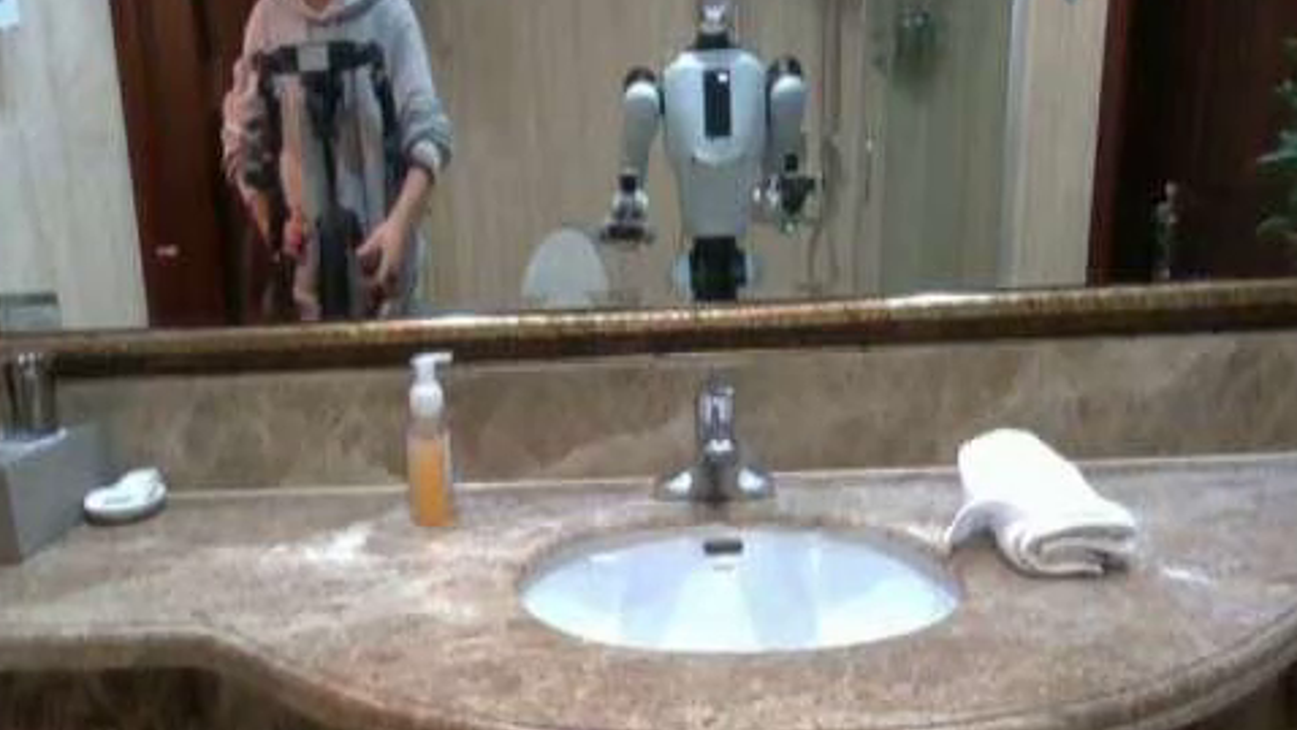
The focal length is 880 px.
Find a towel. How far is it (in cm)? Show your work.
Location: (1043, 500)
Endpoints: (1033, 574), (1055, 451)
Apparent size = √((1055 − 1033)² + (574 − 451)²) = 125 px
Physical size ≈ 10.8 cm
Distance = focal length × physical size / apparent size = 880 × 10.8 / 125 = 76.0 cm
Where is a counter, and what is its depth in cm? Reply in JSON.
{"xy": [345, 606], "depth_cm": 78.6}
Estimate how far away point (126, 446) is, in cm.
107.5
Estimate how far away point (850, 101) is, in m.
2.847
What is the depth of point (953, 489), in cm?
95.1
